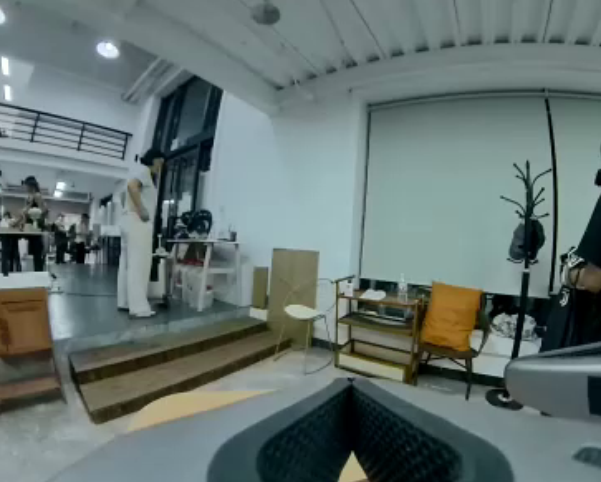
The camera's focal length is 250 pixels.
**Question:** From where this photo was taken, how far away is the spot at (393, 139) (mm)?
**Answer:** 2310 mm

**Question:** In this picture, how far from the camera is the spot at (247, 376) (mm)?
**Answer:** 1826 mm

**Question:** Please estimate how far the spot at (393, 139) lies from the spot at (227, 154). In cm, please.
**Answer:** 231.2 cm

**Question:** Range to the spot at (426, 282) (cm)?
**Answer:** 203.7 cm

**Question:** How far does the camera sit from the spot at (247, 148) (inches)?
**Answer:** 129.1 in

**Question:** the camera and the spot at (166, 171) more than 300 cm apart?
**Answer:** Yes

